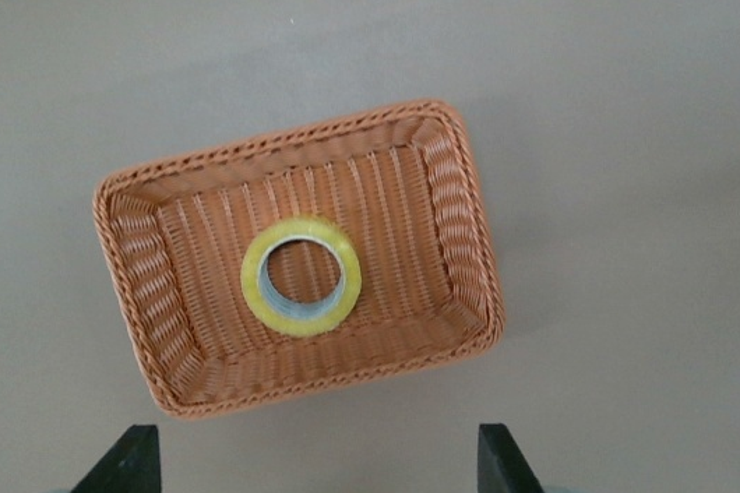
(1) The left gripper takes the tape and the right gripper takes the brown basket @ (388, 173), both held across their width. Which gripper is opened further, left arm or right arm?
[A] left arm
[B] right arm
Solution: B
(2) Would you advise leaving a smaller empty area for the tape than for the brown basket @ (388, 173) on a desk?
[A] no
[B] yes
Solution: B
